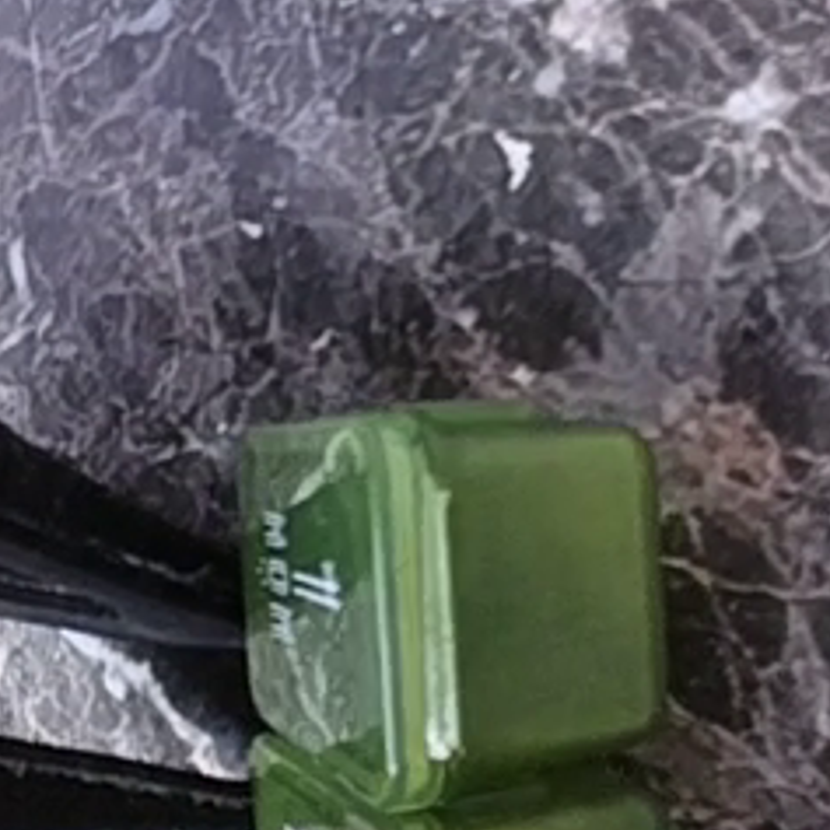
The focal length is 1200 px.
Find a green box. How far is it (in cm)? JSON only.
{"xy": [453, 562], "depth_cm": 8.3}
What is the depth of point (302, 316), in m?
0.131
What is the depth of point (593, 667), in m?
0.088
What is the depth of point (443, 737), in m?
0.081
